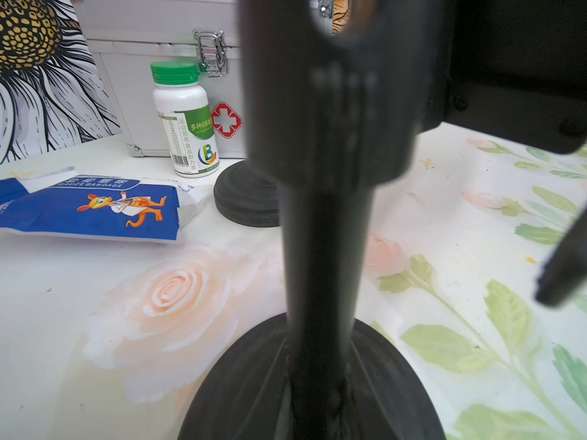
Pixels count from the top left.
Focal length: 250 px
The in-plane displacement between the gripper axis and the green cap near x=171, y=72 amounts to 14 cm to the left and 9 cm up.
Looking down the gripper's axis, the fingertips are behind the blue gauze bandage packet near x=64, y=202 by 11 cm.
The planar move that aligns the end effector with the blue gauze bandage packet near x=64, y=202 is 19 cm to the left and 1 cm up.
The photo places the green cap near x=171, y=72 at a depth of 24 cm.
